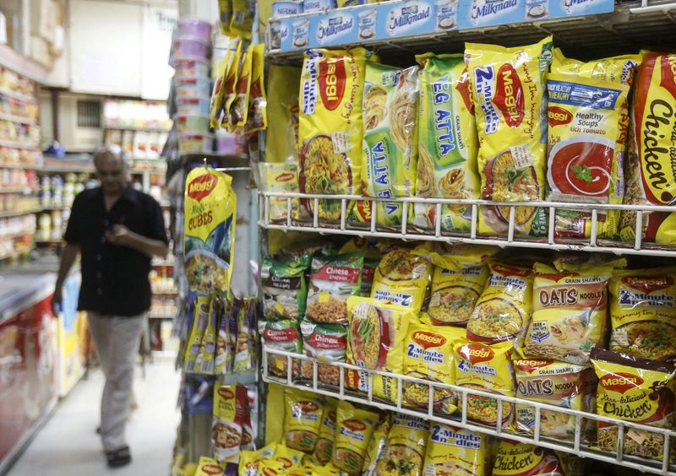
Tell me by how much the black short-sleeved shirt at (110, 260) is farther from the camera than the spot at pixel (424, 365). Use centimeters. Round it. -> 219
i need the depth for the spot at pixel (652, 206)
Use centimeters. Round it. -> 235
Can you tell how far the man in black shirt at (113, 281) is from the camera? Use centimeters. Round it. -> 478
